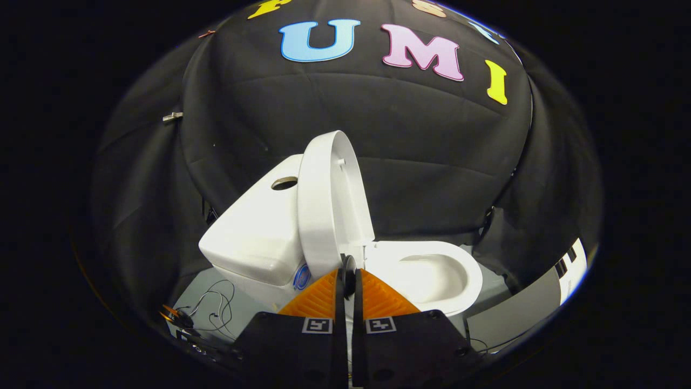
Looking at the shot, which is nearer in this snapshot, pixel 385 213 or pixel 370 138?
pixel 370 138

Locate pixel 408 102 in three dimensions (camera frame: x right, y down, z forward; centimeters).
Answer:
(24.4, -45.4, 60.2)

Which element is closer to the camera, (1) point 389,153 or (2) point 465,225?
(1) point 389,153

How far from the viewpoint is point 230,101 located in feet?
1.828

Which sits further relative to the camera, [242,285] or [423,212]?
[423,212]

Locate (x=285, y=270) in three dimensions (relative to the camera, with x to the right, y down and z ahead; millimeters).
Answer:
(-67, 89, 157)

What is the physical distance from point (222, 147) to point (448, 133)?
1150mm

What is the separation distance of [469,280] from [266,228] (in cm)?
60.1

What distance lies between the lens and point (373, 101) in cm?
61.0

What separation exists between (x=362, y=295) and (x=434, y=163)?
2.689 ft

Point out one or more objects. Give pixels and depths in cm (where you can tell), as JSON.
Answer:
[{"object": "open bowl", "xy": [432, 275], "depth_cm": 56.4}, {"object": "grey panel", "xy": [513, 313]}, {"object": "tank", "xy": [253, 232], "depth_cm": 18.5}]

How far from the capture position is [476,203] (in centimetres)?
90.2

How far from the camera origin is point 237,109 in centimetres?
59.3

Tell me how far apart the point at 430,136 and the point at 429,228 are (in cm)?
65.7

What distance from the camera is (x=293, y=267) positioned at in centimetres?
16.9

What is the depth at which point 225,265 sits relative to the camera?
0.160m

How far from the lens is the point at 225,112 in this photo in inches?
23.33

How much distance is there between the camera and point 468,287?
0.379 m
